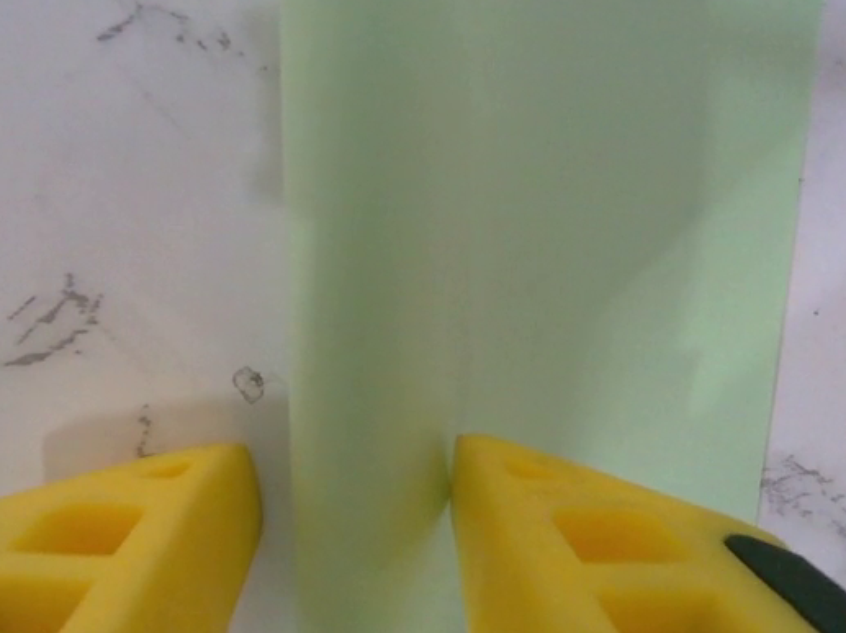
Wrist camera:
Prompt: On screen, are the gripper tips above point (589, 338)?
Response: No.

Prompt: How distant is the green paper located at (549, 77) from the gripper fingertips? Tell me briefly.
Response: 0.064 m in a straight line.

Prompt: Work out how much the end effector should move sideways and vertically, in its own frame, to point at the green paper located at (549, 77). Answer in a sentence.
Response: Shift 0.029 m right and 0.051 m up.

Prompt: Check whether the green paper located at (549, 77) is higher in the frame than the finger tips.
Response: Yes.

